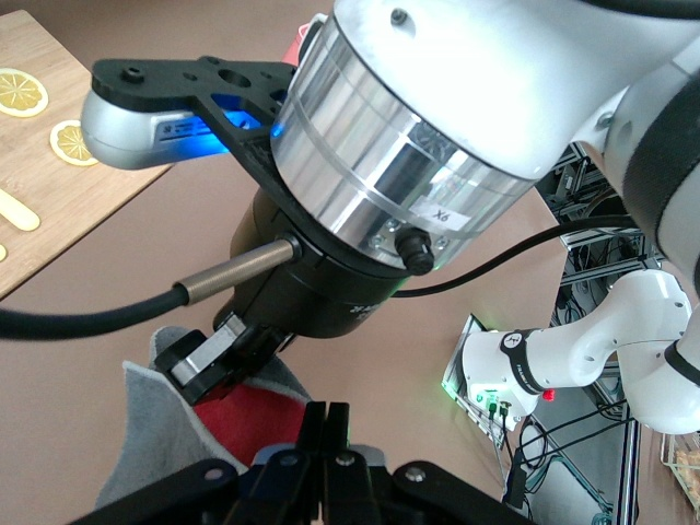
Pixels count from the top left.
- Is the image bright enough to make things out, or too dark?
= Bright enough
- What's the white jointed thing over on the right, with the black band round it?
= A robot arm
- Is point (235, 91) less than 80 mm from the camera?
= No
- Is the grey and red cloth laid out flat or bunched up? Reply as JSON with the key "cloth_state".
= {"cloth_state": "bunched up"}
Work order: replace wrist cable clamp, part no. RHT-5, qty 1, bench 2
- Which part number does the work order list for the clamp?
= RHT-5
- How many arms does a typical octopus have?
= Eight
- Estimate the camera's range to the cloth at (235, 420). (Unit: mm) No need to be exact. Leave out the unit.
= 238
